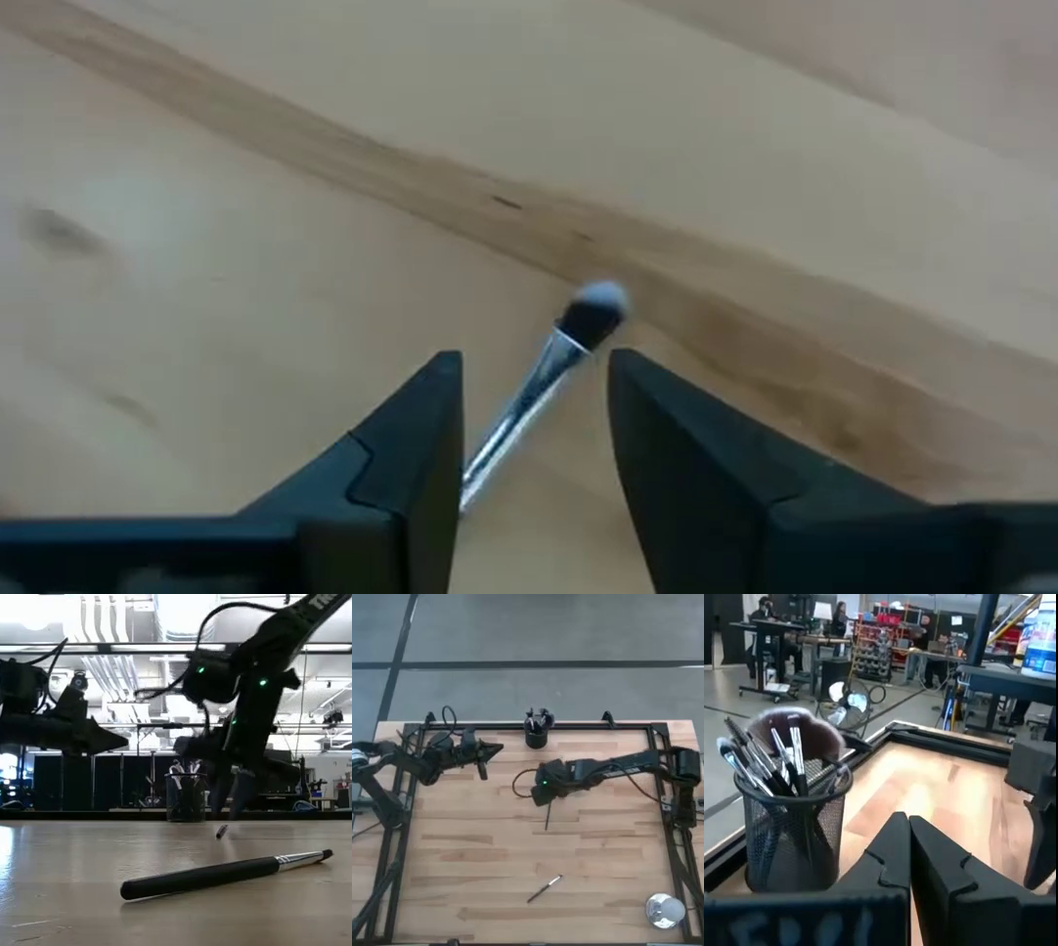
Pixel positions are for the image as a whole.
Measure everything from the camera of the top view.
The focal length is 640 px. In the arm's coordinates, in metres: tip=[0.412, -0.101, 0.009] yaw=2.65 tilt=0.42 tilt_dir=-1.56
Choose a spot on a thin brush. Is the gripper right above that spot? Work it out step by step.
Thin brush: at (553, 367)
Spot straight below the gripper: (556, 368)
Offset right in the picture ≈ 0.000 m
Offset up in the picture ≈ 0.000 m
Picture right, in the arm's axes = (cos(yaw), sin(yaw)) = (cos(2.65), sin(2.65)) = (-0.882, 0.472)
Picture up, in the arm's axes = (-sin(yaw), cos(yaw)) = (-0.472, -0.882)
Move = offset right × picture right + offset up × picture up = 0.000 × (-0.882, 0.472) + 0.000 × (-0.472, -0.882) = (0.000, 0.000) m
New position = tip + move = (0.412, -0.101) + (0.000, 0.000) = (0.412, -0.101) m
Length of the move = √(0.000² + 0.000²) = 0.000 m
Lined up (within 0.02 m)? 0.000 < 0.02, so yes
